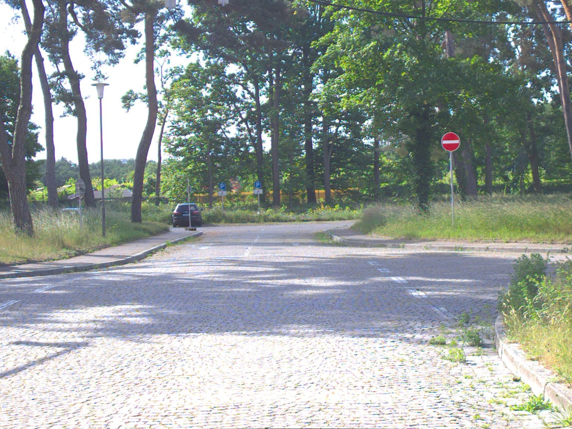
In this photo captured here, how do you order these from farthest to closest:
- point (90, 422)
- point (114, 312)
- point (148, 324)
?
point (114, 312)
point (148, 324)
point (90, 422)

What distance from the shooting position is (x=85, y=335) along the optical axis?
45.7 ft

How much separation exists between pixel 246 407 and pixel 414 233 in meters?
32.1

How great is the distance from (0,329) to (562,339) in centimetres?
767

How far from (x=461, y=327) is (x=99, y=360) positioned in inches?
172

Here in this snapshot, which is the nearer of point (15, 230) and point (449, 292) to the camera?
point (449, 292)

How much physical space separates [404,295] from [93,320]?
4.88m

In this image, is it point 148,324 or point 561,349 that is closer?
point 561,349

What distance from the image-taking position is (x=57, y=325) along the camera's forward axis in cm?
1521

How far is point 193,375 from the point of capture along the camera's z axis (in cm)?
1054

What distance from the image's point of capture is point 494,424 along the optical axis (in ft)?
27.4

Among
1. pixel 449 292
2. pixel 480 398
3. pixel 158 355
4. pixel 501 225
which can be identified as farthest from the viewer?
pixel 501 225

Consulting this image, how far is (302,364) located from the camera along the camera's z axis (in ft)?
36.8

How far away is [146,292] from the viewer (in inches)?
780

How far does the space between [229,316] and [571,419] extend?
7860mm

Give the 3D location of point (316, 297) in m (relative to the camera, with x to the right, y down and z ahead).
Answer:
(0.45, 1.22, 18.00)

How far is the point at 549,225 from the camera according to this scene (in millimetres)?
34628

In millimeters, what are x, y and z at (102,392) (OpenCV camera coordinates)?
(-1450, 1401, 9726)

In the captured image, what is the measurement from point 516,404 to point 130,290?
12.5 meters

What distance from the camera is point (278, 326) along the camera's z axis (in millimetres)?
14216

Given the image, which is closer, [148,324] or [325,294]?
[148,324]

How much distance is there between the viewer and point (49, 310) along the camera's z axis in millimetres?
17411

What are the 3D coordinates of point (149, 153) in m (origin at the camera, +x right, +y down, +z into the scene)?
(-6.62, -2.92, 59.35)
